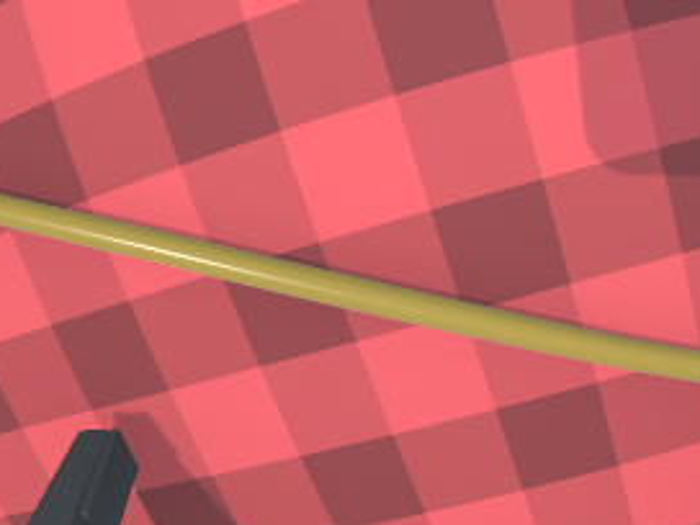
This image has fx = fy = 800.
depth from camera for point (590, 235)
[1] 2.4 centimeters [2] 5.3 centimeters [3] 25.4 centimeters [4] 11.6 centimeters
[4] 11.6 centimeters

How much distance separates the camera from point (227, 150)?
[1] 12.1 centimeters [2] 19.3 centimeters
[1] 12.1 centimeters

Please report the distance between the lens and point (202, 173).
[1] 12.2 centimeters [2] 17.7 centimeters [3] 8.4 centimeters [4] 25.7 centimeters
[1] 12.2 centimeters

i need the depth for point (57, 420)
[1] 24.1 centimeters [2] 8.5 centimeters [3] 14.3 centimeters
[3] 14.3 centimeters

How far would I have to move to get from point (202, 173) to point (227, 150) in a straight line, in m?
0.006 meters

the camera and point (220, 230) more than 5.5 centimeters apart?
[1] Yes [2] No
[1] Yes

